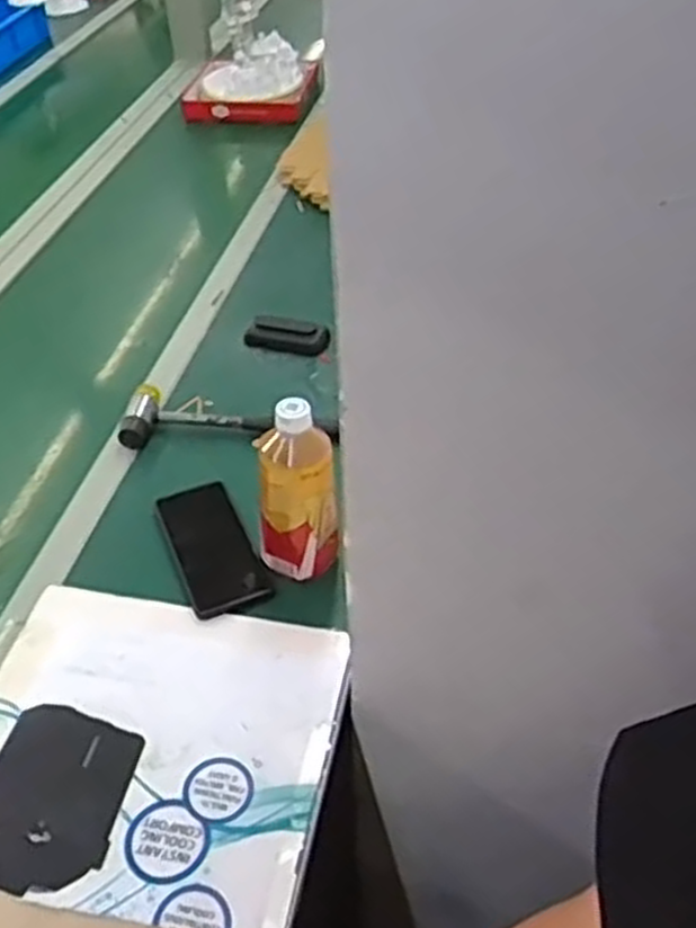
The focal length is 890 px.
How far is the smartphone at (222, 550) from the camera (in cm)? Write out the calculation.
Edges: (194, 487), (239, 610)
Physical span across the line of sight ≈ 13.2 cm
Apparent span = sqrt((239 - 194)^2 + (610 - 487)^2) = 131 px
Distance from the camera = focal length * physical span / apparent span = 890 * 13.2 / 131 = 89.7 cm
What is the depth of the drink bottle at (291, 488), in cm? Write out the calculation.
Edges: (291, 396), (302, 581)
Physical span across the line of sight ≈ 17.1 cm
Apparent span = sqrt((302 - 291)^2 + (581 - 396)^2) = 185 px
Distance from the camera = focal length * physical span / apparent span = 890 * 17.1 / 185 = 82.3 cm
